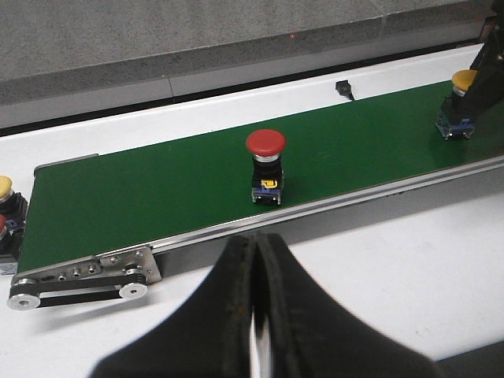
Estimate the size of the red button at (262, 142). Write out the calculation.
True size ≈ 3.6 cm
Edge pixels: (246, 142), (286, 142)
Apparent size = 286 - 246 = 40 px
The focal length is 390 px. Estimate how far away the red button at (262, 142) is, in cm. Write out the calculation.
Depth = focal length * true size / apparent size = 390 * 3.6 / 40 = 35.1 cm
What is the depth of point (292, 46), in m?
0.639
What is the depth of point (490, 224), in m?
0.454
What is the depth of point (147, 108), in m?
0.669
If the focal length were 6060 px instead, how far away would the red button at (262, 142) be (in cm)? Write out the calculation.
Depth = focal length * true size / apparent size = 6060 * 3.6 / 40 = 545.4 cm
